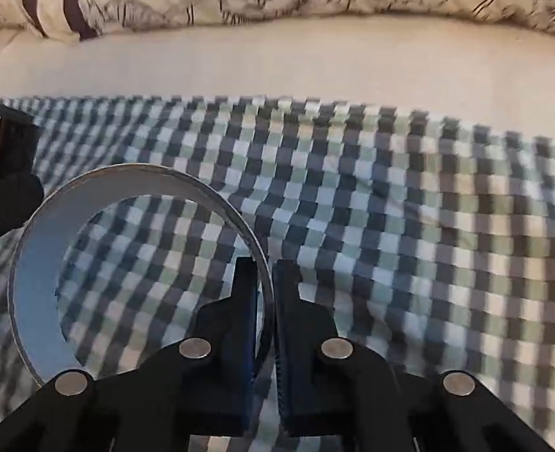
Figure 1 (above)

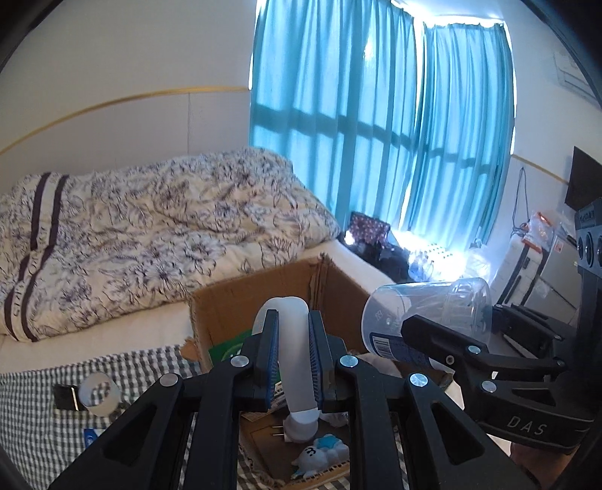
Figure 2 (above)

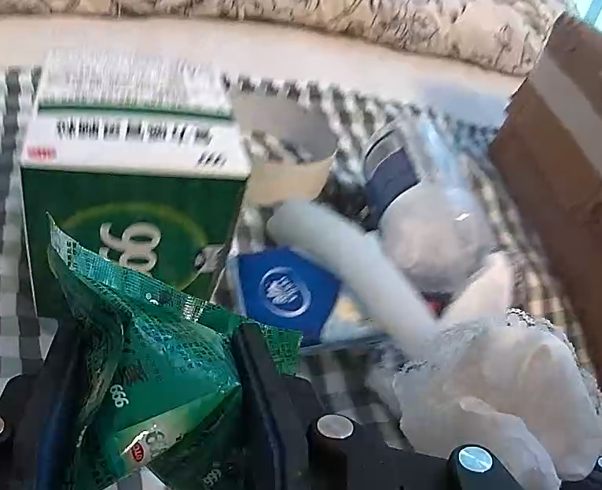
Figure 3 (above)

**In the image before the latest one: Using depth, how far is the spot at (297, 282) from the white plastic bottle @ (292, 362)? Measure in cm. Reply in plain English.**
Around 27.3 cm.

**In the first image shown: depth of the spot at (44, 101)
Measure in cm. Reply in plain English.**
Roughly 30.8 cm.

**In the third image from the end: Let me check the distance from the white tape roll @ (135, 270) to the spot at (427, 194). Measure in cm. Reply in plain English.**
I get 16.2 cm.

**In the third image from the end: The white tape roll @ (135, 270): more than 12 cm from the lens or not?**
yes

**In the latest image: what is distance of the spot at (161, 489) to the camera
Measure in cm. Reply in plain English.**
Roughly 16.6 cm.

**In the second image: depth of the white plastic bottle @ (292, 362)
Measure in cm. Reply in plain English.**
Looks like 10.9 cm.

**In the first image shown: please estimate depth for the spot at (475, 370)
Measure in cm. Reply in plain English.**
The spot at (475, 370) sits about 14.8 cm away.

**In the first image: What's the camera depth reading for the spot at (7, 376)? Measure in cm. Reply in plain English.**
18.5 cm, roughly.

